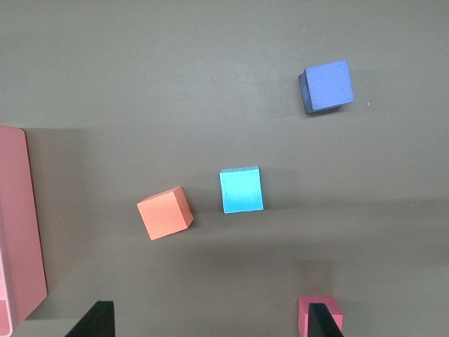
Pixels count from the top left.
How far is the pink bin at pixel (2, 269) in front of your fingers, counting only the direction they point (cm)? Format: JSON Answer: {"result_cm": 29.3}
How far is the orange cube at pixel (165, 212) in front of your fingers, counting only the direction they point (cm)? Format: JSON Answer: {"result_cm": 32.3}
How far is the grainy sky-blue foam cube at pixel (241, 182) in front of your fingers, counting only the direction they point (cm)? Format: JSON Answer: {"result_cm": 31.9}
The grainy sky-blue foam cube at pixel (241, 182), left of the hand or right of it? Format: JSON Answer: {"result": "right"}
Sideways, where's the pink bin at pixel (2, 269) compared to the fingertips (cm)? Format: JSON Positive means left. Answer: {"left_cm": 32.0}
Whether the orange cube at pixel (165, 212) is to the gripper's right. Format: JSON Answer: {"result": false}
